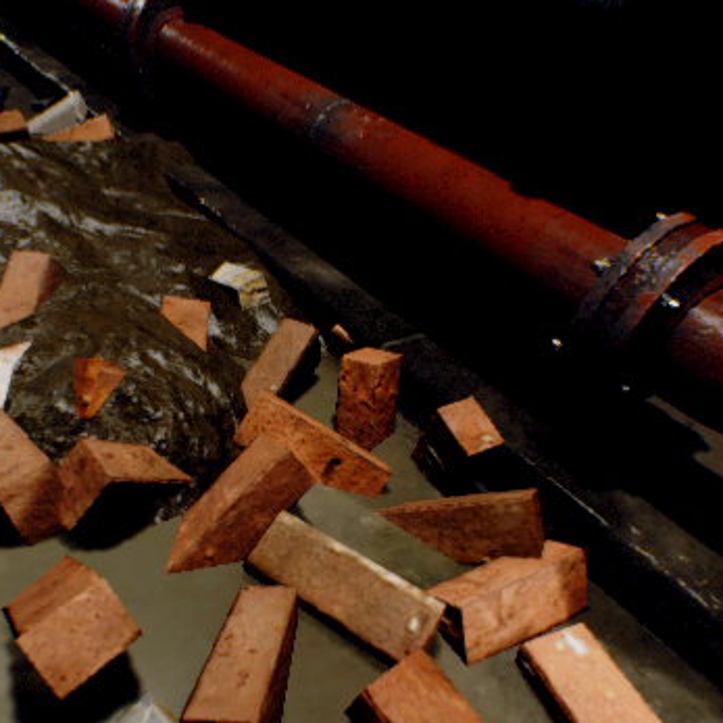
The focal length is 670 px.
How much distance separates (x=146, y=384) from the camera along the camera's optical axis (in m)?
1.24

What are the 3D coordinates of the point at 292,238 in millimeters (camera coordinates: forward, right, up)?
(2099, -223, 364)

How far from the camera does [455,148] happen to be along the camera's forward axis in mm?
1830

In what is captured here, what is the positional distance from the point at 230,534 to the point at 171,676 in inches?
10.2

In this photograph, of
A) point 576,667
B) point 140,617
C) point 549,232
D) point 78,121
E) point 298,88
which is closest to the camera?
point 140,617

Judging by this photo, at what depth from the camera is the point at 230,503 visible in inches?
42.8

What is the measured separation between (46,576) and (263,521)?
0.36 meters

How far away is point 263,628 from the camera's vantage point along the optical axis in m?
0.91

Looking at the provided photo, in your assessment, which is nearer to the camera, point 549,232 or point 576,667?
point 576,667

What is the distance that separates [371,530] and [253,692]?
1.71 feet

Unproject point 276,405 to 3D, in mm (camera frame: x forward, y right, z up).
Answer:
(1319, -176, -94)

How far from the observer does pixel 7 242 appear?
1.66 meters

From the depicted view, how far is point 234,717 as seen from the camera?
2.39 ft

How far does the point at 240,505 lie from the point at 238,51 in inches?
64.2

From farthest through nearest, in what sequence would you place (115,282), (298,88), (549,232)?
1. (298,88)
2. (115,282)
3. (549,232)

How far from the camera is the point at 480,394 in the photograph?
5.20 feet

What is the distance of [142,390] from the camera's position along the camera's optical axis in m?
1.23

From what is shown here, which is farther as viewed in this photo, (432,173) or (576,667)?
(432,173)

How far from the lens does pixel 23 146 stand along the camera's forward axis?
2075mm

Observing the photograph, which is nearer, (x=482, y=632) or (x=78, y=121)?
(x=482, y=632)

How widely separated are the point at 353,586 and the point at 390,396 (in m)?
0.56

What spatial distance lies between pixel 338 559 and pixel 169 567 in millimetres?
277

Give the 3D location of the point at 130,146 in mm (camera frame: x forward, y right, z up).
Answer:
(2389, -826, 739)
